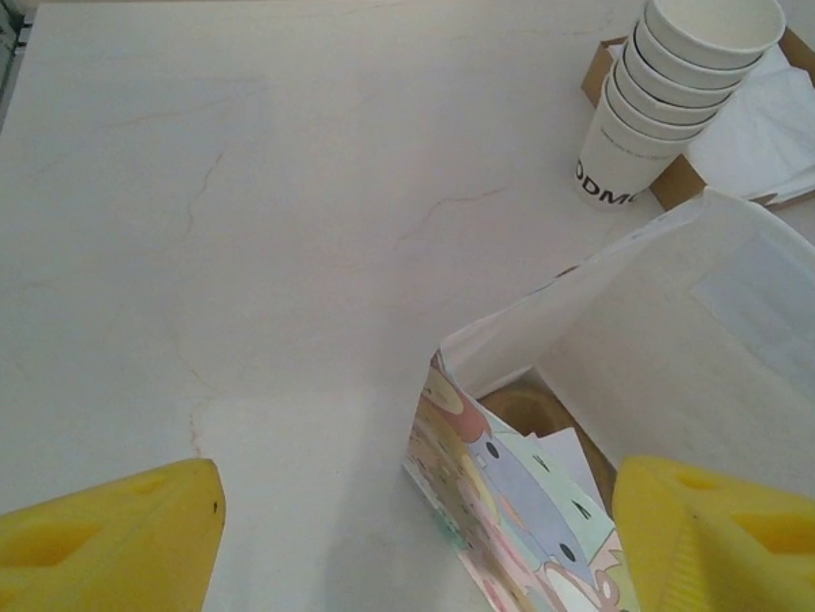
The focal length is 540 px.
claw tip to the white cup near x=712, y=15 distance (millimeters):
382
